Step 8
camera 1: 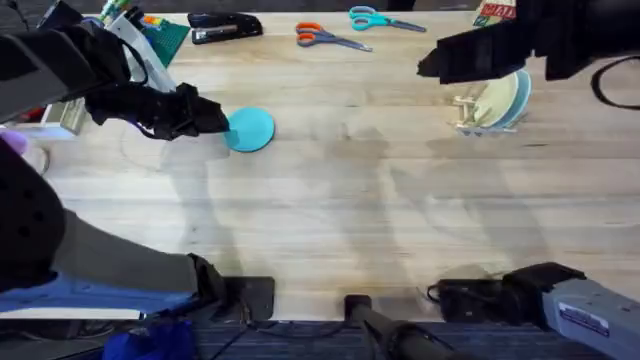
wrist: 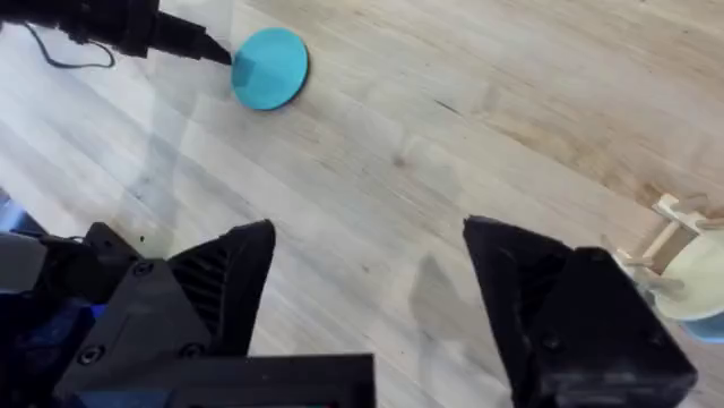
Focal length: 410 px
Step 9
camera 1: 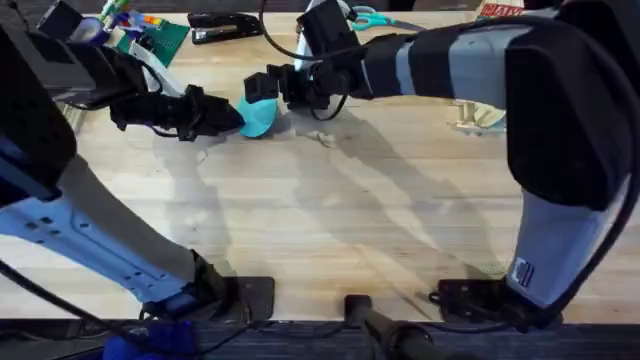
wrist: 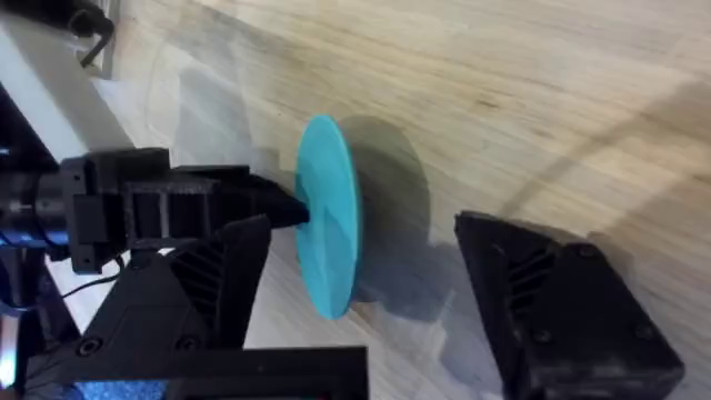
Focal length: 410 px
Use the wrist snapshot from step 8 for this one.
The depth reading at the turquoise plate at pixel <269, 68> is fifty-six centimetres.
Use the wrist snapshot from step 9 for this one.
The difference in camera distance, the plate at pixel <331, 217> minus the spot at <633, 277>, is seven centimetres.
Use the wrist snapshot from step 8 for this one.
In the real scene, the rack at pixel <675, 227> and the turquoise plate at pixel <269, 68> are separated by fifty centimetres, point to point.
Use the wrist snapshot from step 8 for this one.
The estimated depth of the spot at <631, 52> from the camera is forty-three centimetres.
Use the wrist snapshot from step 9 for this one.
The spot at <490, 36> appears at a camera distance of twenty centimetres.
